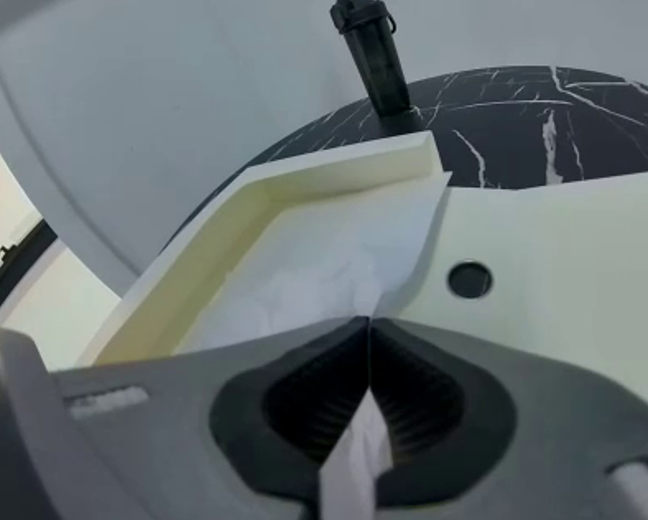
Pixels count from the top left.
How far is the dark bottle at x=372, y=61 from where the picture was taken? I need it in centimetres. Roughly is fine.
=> 32 cm from the camera.
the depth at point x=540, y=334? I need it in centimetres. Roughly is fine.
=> Estimated at 10 cm.
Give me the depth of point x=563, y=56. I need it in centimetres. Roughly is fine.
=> 29 cm.
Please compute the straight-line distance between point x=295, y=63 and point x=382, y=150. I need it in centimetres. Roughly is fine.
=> Estimated: 92 cm.
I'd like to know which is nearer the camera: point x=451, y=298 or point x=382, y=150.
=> Point x=451, y=298 is in front.
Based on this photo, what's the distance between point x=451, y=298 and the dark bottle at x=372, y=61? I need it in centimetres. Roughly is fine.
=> Somewhere around 39 cm.
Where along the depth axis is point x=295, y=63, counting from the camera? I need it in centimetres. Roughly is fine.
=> Somewhere near 78 cm.
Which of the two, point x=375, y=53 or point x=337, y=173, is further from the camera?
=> Point x=375, y=53, it's more distant.
